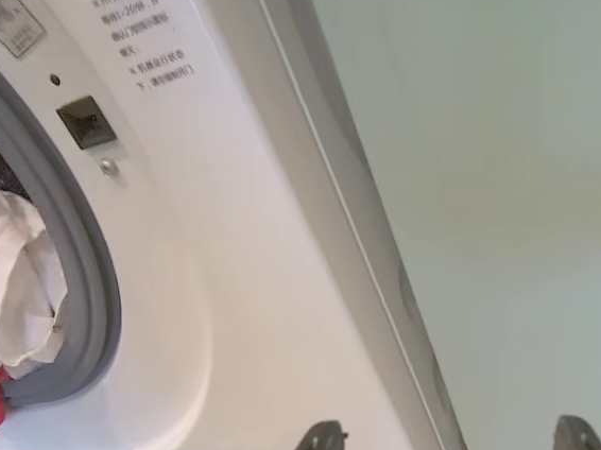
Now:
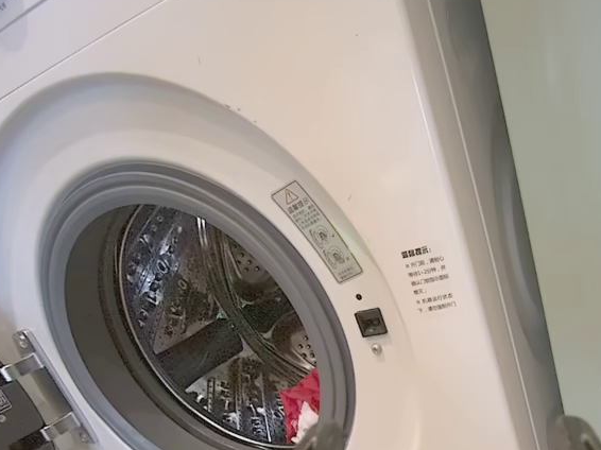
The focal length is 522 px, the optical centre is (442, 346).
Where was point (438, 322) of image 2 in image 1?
[173, 103]
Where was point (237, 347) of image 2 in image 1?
hidden
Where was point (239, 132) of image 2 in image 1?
out of view
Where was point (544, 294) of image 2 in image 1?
[335, 43]
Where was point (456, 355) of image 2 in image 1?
[220, 164]
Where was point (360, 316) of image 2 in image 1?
[68, 115]
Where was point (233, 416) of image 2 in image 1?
hidden
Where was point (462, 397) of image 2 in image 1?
[247, 234]
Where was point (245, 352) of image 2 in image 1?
hidden
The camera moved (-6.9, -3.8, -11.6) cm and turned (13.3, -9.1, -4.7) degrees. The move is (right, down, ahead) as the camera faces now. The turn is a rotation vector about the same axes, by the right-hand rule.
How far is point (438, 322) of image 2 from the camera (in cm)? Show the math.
Same point in image 1: (173, 103)
Lens distortion: small
Corrected for the turn = (173, 103) rotated by (-13.3, 9.1, 4.7) degrees = (300, 233)
Disparity in x = 300 - 438 = -138 px
Pixels from centre = 300 - 442 = -142 px
Depth = (focal length * move right - pixels from centre * move ahead) / disparity = (522 * (-6.9) - (-142) * (-11.6)) / (-138) = (-3601.8 - 1647.2) / (-138) = -5249 / (-138) = 38.0 cm
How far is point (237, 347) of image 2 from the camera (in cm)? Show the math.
Same point in image 1: hidden, so can't triangulate
Estimated depth ~ 80.6 cm
